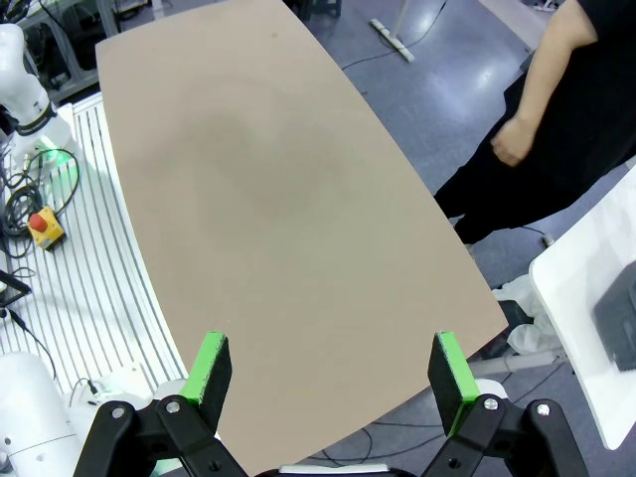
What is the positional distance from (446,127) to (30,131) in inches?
82.23

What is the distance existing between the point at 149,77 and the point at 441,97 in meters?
1.917

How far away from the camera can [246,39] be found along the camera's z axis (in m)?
0.870

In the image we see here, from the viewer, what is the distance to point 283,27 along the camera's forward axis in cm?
90.8

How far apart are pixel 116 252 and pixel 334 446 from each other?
3.787ft

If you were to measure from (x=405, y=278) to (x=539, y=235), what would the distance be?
5.369ft

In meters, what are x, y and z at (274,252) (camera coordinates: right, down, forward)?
(-0.082, 0.012, 0.663)

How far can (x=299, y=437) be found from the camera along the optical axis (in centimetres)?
55.1

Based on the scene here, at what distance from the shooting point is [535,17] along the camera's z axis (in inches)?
116.60

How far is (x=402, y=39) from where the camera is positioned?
7.650 ft

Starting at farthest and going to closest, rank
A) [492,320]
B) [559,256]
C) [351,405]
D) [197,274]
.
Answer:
[559,256], [492,320], [197,274], [351,405]

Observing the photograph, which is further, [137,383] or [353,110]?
[353,110]

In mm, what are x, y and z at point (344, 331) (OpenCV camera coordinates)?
(45, 151, 629)

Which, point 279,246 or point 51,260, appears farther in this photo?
point 51,260

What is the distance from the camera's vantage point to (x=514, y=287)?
125.6 cm

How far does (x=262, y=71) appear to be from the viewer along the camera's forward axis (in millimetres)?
828

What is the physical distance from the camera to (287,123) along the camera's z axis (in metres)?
0.775

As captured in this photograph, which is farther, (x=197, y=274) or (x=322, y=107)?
(x=322, y=107)

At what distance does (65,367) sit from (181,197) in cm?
48.1

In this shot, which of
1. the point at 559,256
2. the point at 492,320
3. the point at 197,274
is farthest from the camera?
the point at 559,256

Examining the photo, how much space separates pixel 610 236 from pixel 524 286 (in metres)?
0.459

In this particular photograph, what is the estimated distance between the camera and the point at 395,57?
223.1cm

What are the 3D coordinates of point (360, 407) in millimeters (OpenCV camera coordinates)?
(71, 280, 582)
